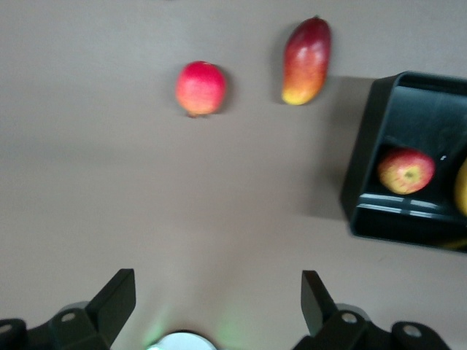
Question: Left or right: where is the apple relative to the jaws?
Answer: Right

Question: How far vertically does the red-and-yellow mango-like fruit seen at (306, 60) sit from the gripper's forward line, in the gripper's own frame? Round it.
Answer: Up: 20 cm

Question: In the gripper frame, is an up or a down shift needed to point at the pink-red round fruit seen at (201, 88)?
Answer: Up

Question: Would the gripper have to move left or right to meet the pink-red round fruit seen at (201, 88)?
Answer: Left

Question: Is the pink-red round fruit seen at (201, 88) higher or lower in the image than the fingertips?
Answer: Higher

